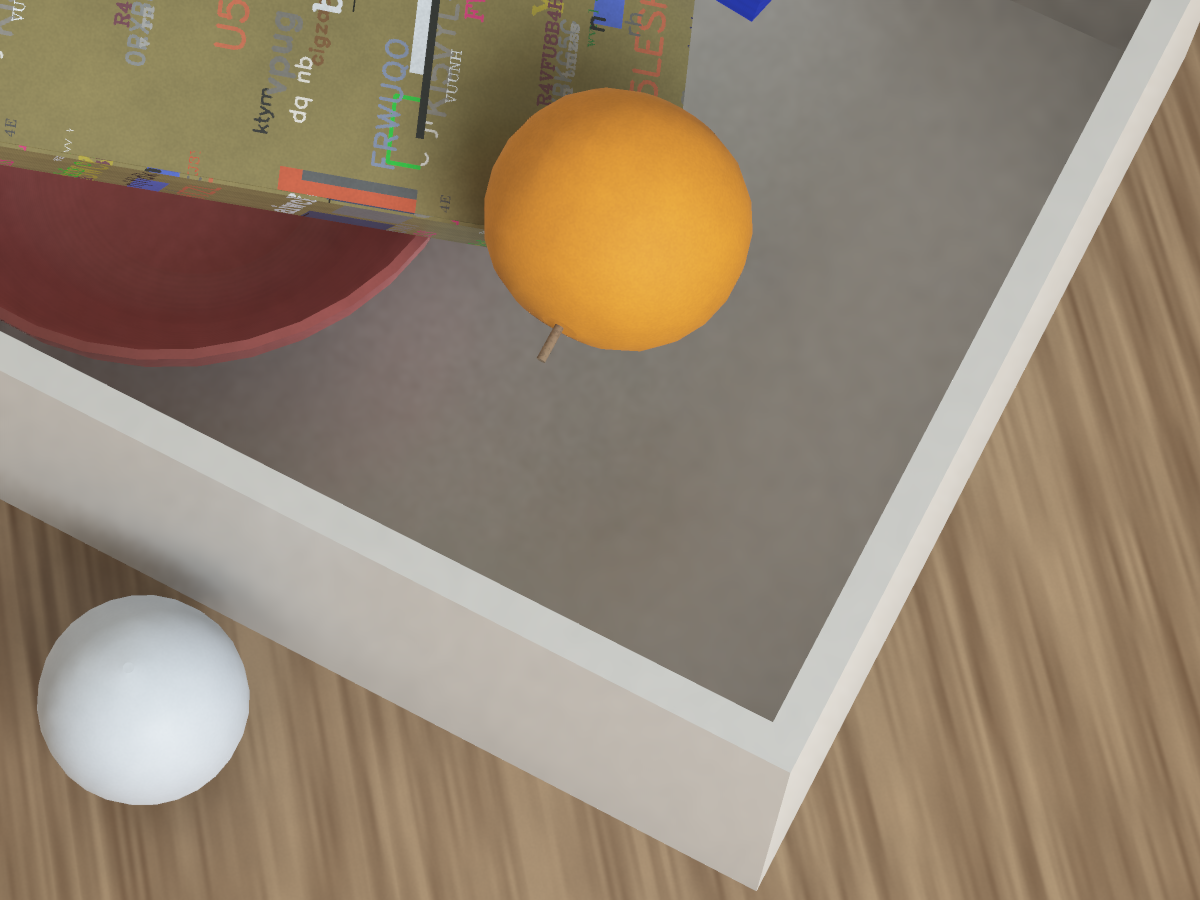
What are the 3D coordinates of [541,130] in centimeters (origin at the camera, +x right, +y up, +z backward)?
(-1.5, 8.1, -68.6)

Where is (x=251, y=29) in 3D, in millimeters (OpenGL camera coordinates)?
(-91, 110, -710)

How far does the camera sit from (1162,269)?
0.823 metres

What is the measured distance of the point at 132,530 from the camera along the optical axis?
0.746 metres

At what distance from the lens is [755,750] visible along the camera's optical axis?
640mm

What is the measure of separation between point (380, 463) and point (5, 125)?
161mm

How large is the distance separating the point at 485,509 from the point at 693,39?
0.169 m

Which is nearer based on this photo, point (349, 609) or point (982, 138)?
point (349, 609)

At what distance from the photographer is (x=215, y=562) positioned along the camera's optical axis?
73.1cm

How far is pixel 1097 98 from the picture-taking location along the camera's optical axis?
33.15 inches

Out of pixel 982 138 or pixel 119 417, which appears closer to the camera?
pixel 119 417

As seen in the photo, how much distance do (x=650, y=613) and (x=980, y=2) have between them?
0.229 metres

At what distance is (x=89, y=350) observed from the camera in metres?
0.742

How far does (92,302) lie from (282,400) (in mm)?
62

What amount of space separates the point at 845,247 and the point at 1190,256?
0.105 meters

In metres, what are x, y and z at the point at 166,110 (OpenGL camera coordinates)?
(-0.112, 0.088, -0.701)

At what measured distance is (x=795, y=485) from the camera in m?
0.792

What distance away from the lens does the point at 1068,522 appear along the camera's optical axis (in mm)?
791

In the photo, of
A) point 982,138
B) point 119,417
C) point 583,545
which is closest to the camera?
point 119,417

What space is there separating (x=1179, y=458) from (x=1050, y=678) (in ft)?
0.262

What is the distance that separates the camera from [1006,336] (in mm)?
682

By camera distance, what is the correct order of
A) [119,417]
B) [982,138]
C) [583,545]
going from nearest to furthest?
[119,417] → [583,545] → [982,138]

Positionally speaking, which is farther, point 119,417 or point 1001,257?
point 1001,257
